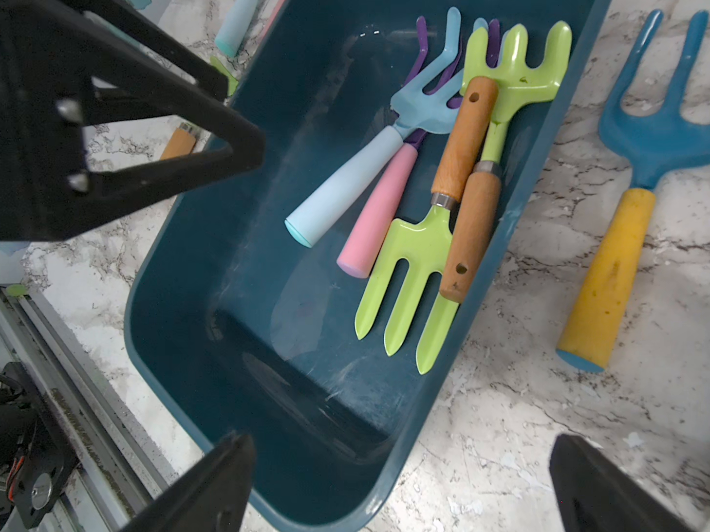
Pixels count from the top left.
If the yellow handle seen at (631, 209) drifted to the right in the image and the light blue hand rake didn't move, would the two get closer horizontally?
no

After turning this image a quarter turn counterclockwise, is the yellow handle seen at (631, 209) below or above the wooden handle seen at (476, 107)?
above

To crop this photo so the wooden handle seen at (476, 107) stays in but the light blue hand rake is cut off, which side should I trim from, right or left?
left

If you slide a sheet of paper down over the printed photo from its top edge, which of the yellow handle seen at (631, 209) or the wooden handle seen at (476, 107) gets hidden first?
the wooden handle

